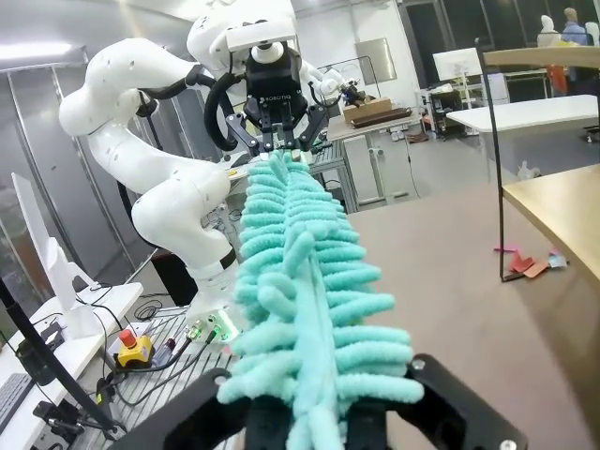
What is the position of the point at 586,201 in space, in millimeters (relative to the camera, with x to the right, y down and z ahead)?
(344, -39, 301)

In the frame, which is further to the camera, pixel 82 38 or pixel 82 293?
pixel 82 38

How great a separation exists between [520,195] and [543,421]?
10.79 inches

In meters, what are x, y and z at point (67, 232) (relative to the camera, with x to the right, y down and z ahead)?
(-2.320, -0.013, 2.799)

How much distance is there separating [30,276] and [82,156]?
4.835 ft

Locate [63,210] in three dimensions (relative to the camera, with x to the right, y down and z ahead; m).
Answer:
(-2.359, -0.227, 2.760)

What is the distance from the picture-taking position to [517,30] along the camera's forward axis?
5.062 metres

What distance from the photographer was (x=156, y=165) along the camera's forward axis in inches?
26.33

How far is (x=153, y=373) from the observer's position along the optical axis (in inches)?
27.99

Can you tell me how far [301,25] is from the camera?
5152 mm

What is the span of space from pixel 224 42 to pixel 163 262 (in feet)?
6.548

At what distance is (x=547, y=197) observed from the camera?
0.340 m

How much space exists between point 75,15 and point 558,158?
4.612 meters

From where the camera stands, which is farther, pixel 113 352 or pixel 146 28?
pixel 146 28

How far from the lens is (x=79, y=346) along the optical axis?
2.346 feet

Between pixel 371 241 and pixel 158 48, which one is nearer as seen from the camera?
pixel 158 48

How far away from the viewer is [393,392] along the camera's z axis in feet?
0.263

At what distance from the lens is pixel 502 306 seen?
42.5 centimetres

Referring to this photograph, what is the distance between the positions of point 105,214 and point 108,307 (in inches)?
117.60

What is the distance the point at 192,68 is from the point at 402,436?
682mm

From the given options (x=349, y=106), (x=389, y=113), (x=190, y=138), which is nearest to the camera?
(x=389, y=113)

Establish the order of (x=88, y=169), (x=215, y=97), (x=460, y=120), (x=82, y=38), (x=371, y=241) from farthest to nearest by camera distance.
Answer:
(x=88, y=169), (x=82, y=38), (x=460, y=120), (x=371, y=241), (x=215, y=97)

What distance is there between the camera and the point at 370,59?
5.445 m
